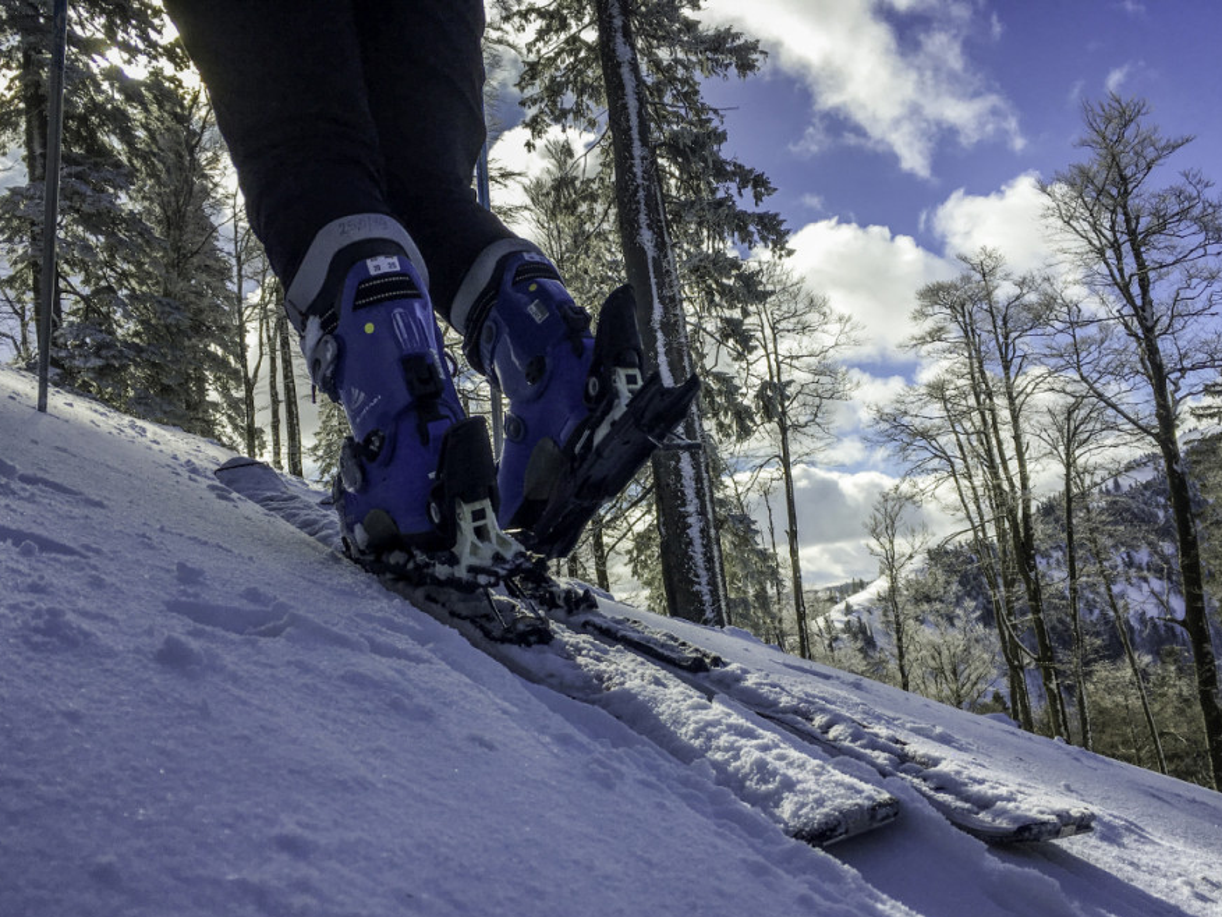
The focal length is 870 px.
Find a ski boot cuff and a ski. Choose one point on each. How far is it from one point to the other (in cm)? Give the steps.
Ski boot cuff: pixel (343, 258), depth ≈ 95.7 cm
Ski: pixel (612, 680), depth ≈ 83.3 cm
Offset across the image ≈ 53.4 cm
Depth offset = 95.7 − 83.3 = 12.4 cm
Total distance = √(offset across the image² + depth offset²) = √(53.4² + 12.4²) = 54.8 cm
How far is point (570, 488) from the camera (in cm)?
103.3
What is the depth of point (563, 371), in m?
1.027
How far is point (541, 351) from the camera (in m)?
1.034
